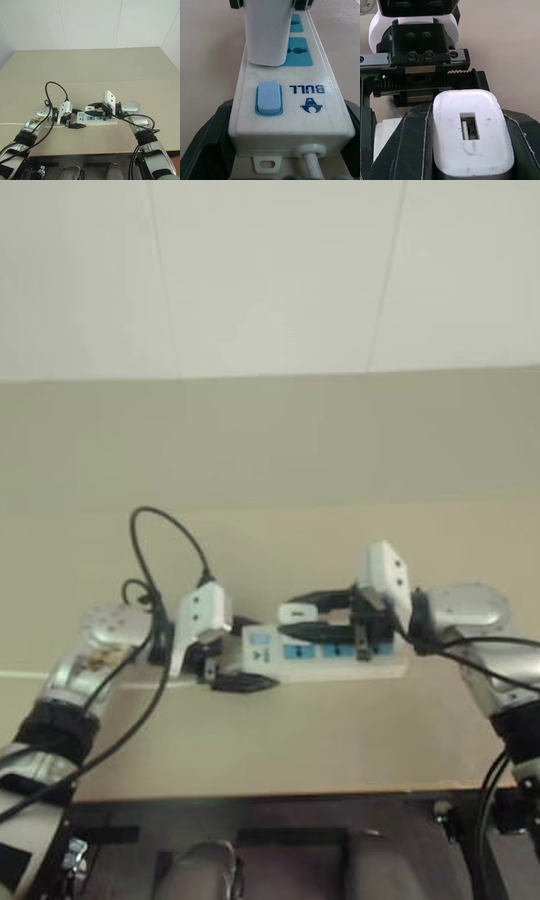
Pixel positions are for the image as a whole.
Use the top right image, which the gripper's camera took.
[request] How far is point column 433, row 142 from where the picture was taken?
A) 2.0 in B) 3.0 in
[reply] B
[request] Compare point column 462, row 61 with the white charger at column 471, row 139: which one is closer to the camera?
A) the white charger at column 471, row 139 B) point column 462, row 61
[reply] A
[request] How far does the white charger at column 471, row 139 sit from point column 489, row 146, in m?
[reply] 0.006 m
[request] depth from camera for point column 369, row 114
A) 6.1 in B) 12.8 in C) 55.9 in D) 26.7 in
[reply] A
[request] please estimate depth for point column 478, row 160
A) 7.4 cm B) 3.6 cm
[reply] A
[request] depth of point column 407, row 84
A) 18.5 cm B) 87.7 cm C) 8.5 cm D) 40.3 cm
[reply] A
